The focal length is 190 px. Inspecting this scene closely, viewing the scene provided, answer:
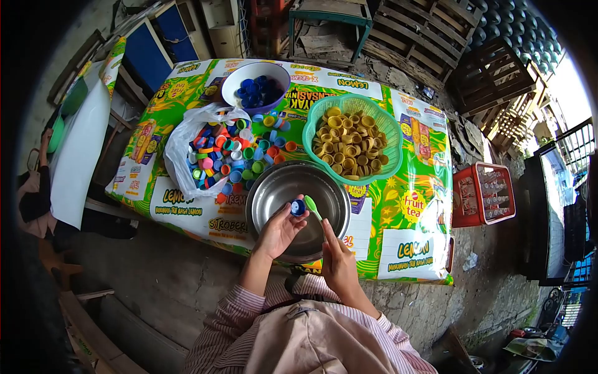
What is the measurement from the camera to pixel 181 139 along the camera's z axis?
419 millimetres

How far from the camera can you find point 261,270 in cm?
32.8

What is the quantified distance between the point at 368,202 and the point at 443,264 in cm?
34.2

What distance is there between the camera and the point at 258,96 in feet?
1.71

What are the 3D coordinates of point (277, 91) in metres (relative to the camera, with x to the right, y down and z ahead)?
(-0.104, -0.338, 0.544)

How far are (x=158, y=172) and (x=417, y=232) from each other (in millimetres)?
821

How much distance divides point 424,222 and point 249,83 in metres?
0.70

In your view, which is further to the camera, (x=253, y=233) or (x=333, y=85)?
(x=333, y=85)

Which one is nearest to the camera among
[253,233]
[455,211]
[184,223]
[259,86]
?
[253,233]

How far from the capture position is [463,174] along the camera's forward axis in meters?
0.68

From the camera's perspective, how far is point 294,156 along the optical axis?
516mm

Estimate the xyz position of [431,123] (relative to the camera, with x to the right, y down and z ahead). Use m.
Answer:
(0.463, -0.280, 0.584)

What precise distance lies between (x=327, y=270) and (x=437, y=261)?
409 mm

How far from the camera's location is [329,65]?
64.31 inches

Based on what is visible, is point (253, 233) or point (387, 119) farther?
point (387, 119)

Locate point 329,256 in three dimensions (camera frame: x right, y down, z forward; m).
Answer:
(0.035, 0.106, 0.326)

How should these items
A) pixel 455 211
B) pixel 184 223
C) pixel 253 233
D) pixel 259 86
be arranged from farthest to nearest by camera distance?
1. pixel 455 211
2. pixel 259 86
3. pixel 184 223
4. pixel 253 233

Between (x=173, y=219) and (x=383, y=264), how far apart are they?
0.61m

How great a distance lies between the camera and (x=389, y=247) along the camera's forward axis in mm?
478

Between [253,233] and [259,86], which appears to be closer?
[253,233]

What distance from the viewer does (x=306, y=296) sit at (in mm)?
342

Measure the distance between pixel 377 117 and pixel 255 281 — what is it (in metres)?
0.52

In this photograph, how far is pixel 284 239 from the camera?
361mm
